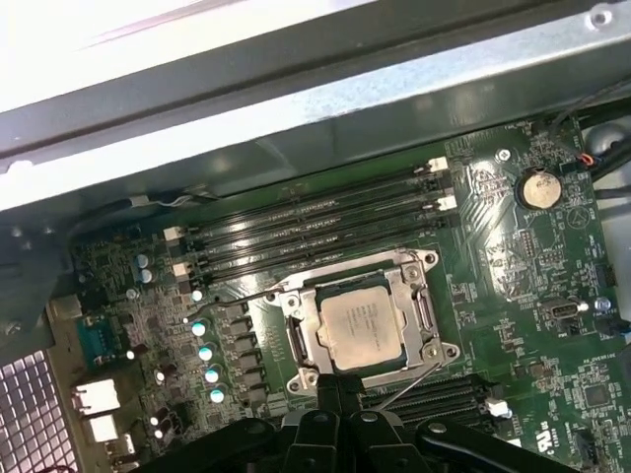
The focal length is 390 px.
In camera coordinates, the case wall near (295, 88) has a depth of 0.08 m.
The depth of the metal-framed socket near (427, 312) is 0.22 m.
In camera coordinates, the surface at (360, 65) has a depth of 0.07 m.
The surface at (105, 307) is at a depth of 0.24 m.
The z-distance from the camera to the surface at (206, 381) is 0.24 m.
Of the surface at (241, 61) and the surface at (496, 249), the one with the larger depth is the surface at (496, 249).
